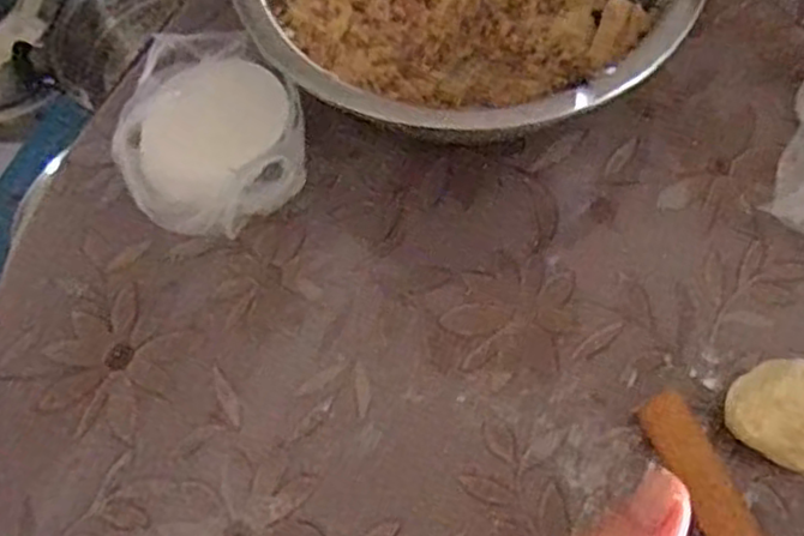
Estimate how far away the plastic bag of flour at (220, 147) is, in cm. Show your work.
Edges: (209, 32), (209, 237)
Physical size ≈ 14.4 cm
Size in pixels = 237 − 32 = 205 px
Focal length ≈ 820 px
Distance = focal length × physical size ÷ size in pixels = 820 × 14.4 ÷ 205 = 57.6 cm
